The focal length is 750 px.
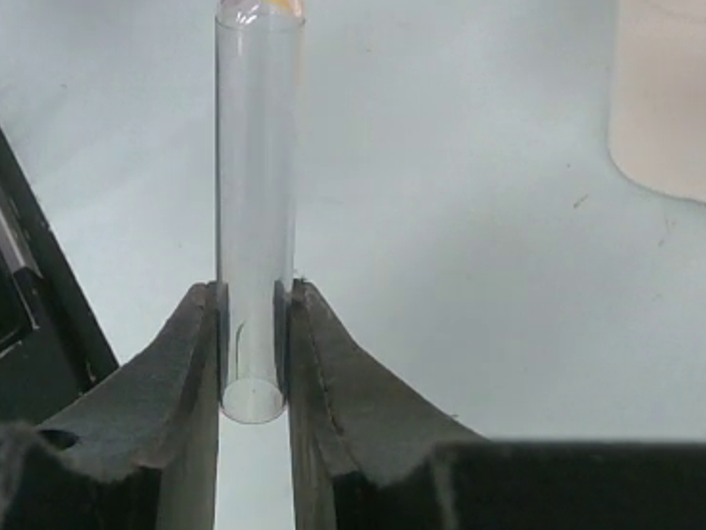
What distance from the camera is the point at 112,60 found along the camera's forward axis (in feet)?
1.574

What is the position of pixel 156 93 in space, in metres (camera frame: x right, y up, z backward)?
(-0.125, 0.109, -0.459)

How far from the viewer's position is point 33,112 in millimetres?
475

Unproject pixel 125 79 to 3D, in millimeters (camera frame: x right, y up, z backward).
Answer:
(-148, 121, -470)

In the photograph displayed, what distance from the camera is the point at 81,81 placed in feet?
1.568

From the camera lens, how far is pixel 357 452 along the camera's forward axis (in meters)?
0.072

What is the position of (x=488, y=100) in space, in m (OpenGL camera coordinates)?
(0.072, 0.089, -0.411)

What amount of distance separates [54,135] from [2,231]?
74mm

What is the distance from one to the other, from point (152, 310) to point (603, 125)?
0.251 m

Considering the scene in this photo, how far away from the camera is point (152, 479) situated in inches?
2.23

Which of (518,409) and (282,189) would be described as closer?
(282,189)

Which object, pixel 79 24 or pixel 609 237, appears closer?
pixel 609 237

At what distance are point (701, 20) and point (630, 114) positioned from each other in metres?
0.081

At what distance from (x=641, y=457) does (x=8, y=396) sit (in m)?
0.400

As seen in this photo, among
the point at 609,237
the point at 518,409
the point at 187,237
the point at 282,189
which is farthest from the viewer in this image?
the point at 187,237

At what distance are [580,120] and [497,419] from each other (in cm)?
16.1

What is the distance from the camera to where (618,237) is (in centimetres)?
36.6

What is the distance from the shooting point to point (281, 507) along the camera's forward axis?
341mm

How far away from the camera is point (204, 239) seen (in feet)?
1.336

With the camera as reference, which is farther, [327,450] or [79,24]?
[79,24]

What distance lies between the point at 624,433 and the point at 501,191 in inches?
4.97

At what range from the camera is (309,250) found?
392 mm

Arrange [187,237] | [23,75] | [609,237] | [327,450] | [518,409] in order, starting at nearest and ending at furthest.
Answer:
[327,450] < [518,409] < [609,237] < [187,237] < [23,75]
